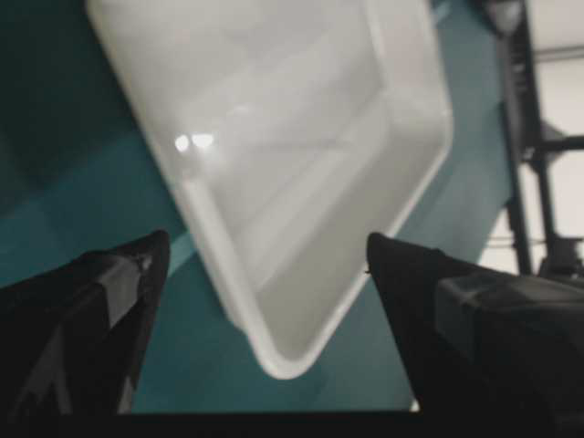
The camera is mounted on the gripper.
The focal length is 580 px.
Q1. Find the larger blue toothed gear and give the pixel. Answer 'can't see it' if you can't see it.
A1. can't see it

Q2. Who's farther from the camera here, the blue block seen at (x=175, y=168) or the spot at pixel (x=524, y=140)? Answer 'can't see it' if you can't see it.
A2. can't see it

